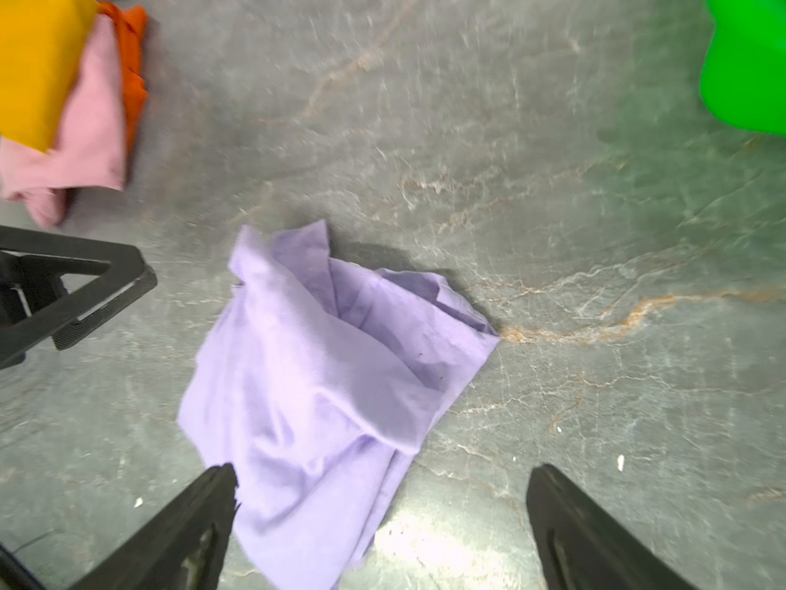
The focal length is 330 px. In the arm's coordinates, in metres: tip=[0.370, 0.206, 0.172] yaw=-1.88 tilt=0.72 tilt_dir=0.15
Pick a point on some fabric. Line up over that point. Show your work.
Fabric: at (340, 355)
Spot straight below the gripper: (462, 407)
Offset right in the picture ≈ -0.063 m
Offset up in the picture ≈ 0.033 m
Picture right, in the arm's axes = (cos(yaw), sin(yaw)) = (cos(-1.88), sin(-1.88)) = (-0.304, -0.953)
Picture up, in the arm's axes = (-sin(yaw), cos(yaw)) = (0.953, -0.304)
Move = offset right × picture right + offset up × picture up = -0.063 × (-0.304, -0.953) + 0.033 × (0.953, -0.304) = (0.051, 0.050) m
New position = tip + move = (0.370, 0.206) + (0.051, 0.050) = (0.421, 0.256) m
Distance to move = √(0.051² + 0.050²) = 0.071 m
Lined up already (within 0.02 m)? 0.071 ≥ 0.02, so no
